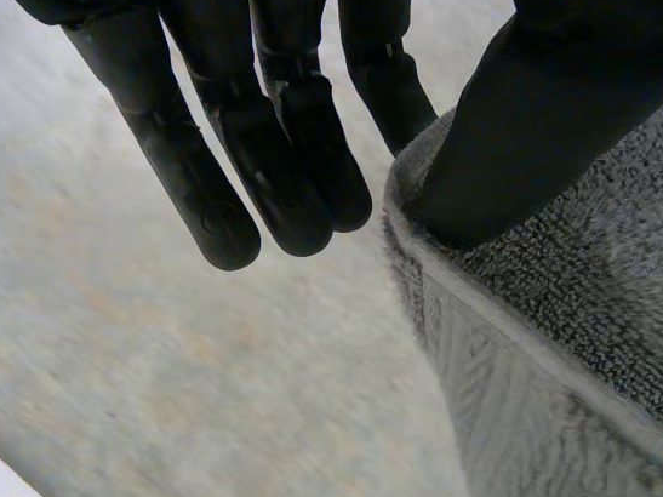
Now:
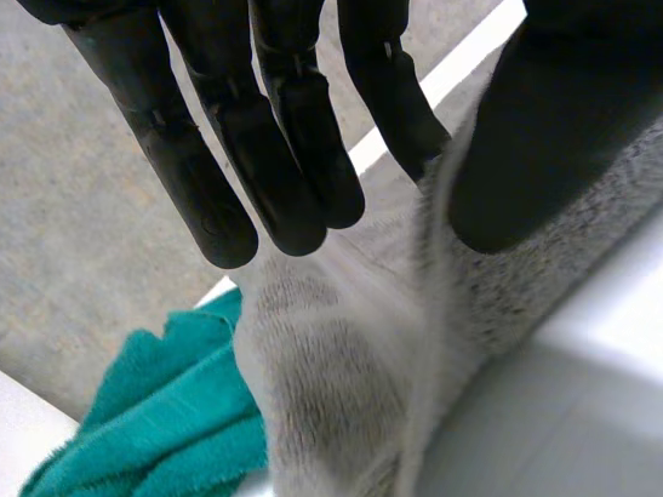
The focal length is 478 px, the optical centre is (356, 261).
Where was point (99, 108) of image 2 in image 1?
[322, 421]
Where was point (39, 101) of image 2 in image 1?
[278, 424]
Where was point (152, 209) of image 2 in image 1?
out of view
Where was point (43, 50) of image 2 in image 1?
[281, 383]
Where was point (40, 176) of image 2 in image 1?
[279, 487]
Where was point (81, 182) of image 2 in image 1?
[310, 488]
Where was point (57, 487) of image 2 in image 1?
out of view
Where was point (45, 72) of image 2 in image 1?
[283, 400]
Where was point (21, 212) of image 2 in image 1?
out of view
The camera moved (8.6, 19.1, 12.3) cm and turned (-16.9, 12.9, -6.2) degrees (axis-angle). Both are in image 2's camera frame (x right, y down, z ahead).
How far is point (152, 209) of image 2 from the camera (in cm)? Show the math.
Same point in image 1: out of view, so can't triangulate
Estimated depth ≈ 59.0 cm
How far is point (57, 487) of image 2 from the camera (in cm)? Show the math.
Same point in image 1: out of view, so can't triangulate
Estimated depth ≈ 21.7 cm
